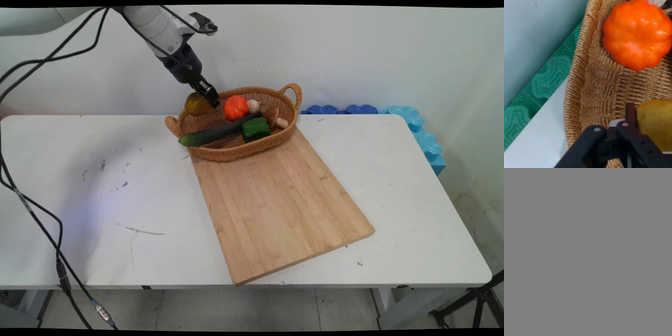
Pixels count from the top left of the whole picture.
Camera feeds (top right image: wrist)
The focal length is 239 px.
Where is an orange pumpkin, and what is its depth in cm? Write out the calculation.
Position in the image: (638, 32)
Opposite edges: (609, 15), (667, 53)
Span in pixels = √((667 - 609)² + (53 - 15)²) = 69 px
Physical span ≈ 8.3 cm
Depth = focal length · physical span / span in pixels = 239 · 8.3 / 69 = 28.7 cm
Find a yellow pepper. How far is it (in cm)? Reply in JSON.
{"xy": [666, 123], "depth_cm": 16.5}
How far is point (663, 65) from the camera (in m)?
0.33
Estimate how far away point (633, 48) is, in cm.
28.3
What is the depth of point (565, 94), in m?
0.27
